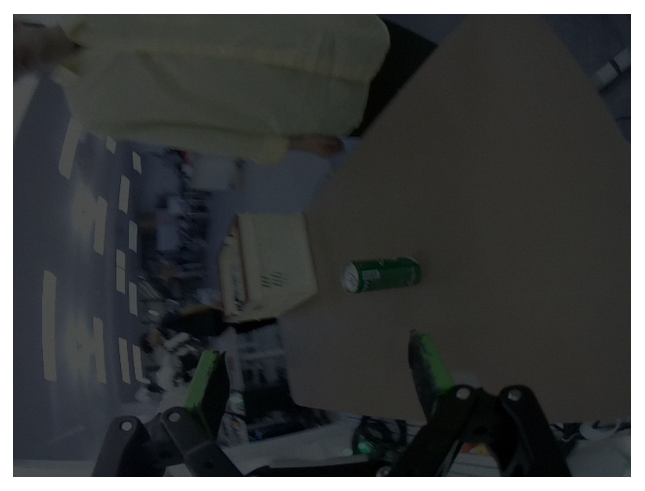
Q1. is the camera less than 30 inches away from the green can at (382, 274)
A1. Yes.

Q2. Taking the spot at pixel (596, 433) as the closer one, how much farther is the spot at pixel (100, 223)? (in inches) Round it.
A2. About 150 inches.

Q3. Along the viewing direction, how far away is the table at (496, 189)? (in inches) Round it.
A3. About 17 inches.

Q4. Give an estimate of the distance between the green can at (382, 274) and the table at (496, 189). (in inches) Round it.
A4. About 9 inches.

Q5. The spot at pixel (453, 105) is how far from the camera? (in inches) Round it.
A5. About 19 inches.

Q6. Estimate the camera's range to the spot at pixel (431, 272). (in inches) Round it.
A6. About 22 inches.

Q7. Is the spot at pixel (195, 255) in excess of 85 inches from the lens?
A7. Yes.

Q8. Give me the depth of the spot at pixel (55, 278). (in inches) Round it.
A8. About 117 inches.

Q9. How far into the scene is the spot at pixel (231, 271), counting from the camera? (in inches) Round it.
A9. About 47 inches.

